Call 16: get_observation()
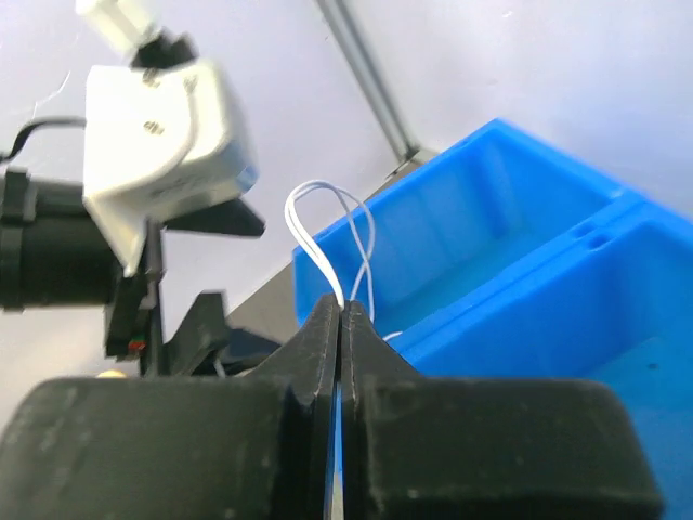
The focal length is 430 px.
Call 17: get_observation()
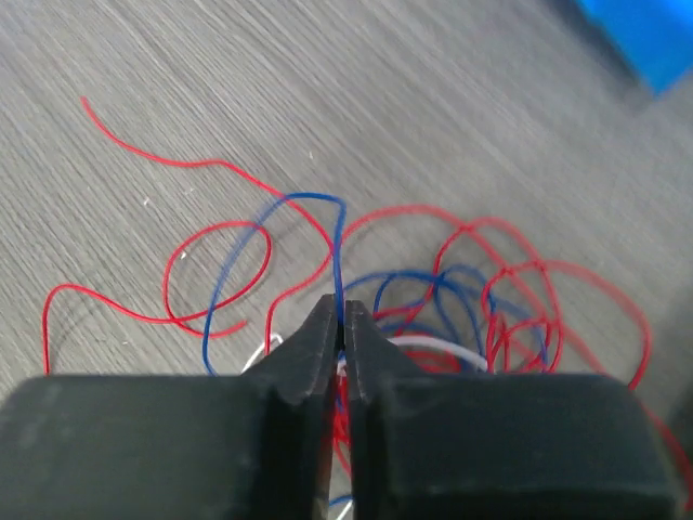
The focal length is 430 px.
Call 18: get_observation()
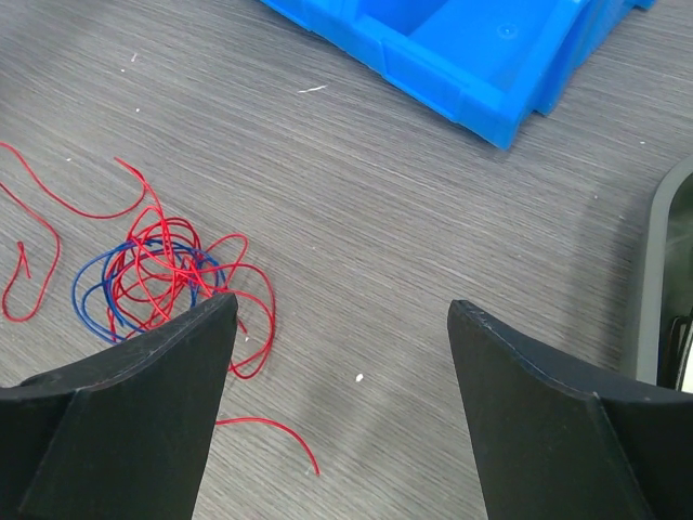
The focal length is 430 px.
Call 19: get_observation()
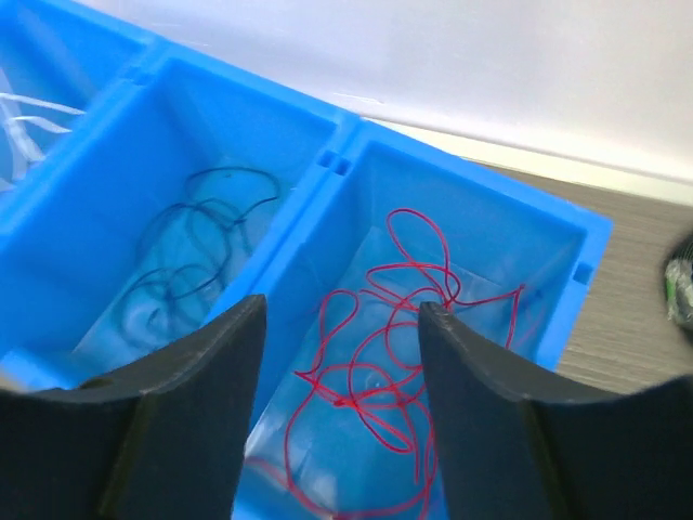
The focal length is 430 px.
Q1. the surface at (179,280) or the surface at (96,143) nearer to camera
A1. surface at (96,143)

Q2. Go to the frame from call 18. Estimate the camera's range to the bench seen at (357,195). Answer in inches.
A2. 12.4

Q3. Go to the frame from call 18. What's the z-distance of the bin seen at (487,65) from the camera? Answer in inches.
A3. 13.4

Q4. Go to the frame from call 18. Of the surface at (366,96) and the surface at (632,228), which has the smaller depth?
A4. surface at (632,228)

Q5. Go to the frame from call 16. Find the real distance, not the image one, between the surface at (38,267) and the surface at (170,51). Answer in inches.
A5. 3.9

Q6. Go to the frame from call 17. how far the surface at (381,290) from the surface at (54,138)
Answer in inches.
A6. 7.4

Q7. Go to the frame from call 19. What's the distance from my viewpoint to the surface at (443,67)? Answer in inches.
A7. 13.3

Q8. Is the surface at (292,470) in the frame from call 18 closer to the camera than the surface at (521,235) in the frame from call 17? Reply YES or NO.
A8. NO

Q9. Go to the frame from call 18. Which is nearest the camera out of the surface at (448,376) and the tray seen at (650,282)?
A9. tray seen at (650,282)

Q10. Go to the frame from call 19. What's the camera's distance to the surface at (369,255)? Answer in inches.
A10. 13.3

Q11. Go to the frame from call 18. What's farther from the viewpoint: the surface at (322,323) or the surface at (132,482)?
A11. surface at (322,323)

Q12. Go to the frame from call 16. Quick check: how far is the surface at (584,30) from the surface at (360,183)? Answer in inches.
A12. 14.9

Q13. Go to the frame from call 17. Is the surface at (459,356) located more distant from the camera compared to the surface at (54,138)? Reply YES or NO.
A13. NO

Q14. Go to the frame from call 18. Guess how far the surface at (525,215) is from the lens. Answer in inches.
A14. 11.5

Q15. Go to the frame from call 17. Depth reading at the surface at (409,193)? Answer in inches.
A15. 7.8

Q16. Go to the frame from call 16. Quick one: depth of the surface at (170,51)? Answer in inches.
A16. 5.4

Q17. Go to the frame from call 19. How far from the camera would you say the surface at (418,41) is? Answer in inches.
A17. 12.7

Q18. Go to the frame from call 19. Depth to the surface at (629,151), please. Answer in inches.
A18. 14.0

